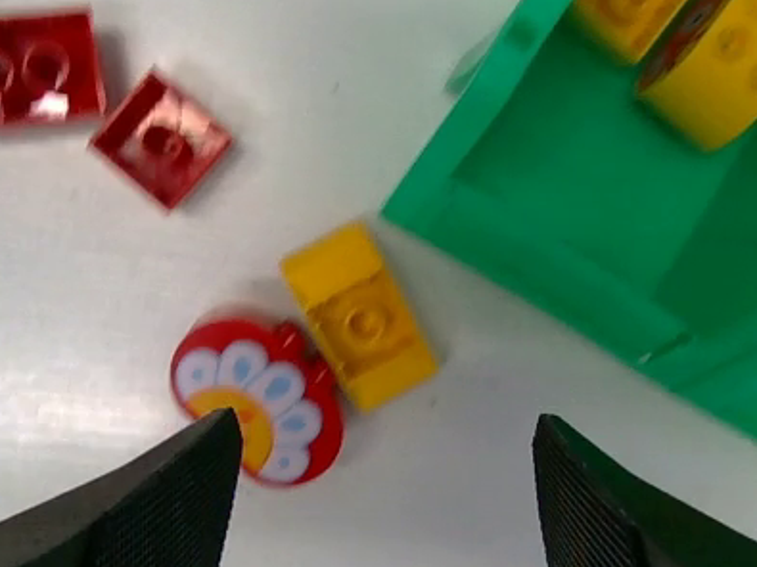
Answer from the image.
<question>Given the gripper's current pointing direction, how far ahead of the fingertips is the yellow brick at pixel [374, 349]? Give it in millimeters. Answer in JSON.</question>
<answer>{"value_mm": 76}</answer>
